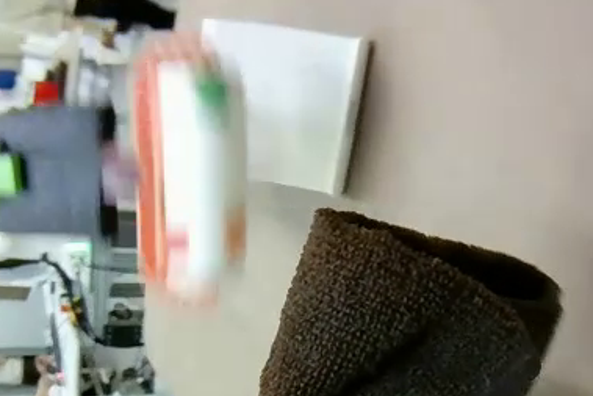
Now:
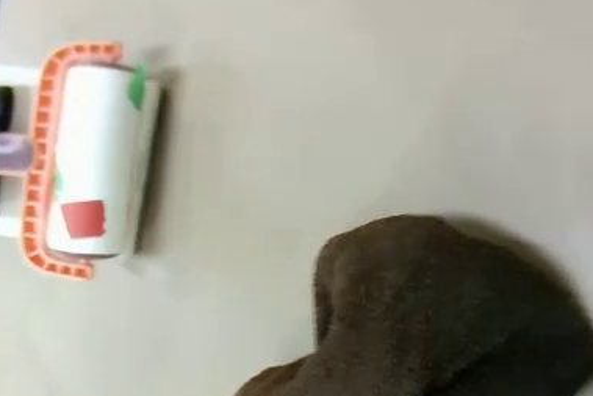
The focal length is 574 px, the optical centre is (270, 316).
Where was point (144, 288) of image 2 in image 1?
hidden
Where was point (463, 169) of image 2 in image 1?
out of view
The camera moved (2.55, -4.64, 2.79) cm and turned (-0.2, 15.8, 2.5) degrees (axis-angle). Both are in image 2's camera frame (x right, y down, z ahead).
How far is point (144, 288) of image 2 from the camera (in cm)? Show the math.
In image 1: hidden, so can't triangulate
Depth ≈ 34.6 cm
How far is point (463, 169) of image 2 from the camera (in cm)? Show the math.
In image 1: out of view, so can't triangulate
Depth ≈ 18.6 cm
